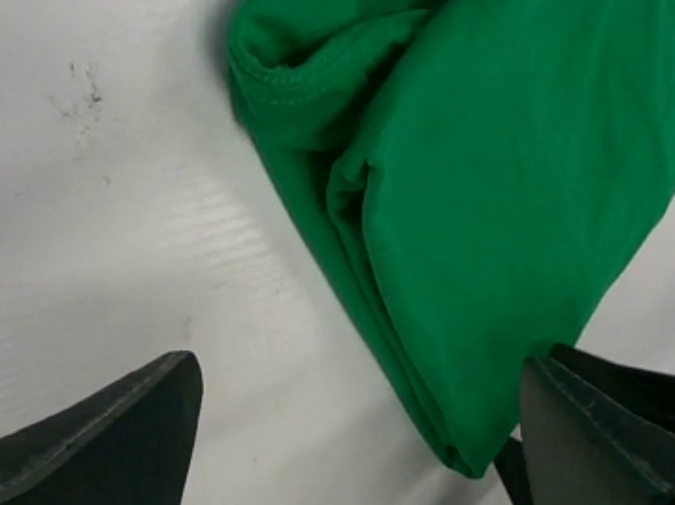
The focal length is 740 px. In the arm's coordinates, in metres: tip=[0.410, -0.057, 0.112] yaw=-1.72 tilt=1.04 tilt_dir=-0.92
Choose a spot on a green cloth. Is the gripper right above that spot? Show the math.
Green cloth: at (476, 93)
Where the gripper would land: (126, 302)
Offset right in the picture ≈ 0.126 m
Offset up in the picture ≈ 0.059 m
Picture right, in the arm's axes = (cos(yaw), sin(yaw)) = (cos(-1.72), sin(-1.72)) = (-0.149, -0.989)
Picture up, in the arm's axes = (-sin(yaw), cos(yaw)) = (0.989, -0.149)
Move = offset right · picture right + offset up · picture up = 0.126 · (-0.149, -0.989) + 0.059 · (0.989, -0.149) = (0.040, -0.133) m
New position = tip + move = (0.410, -0.057) + (0.040, -0.133) = (0.450, -0.190) m
Length of the move = √(0.040² + (-0.133)²) = 0.139 m
Lined up (within 0.02 m)? 0.139 ≥ 0.02, so no
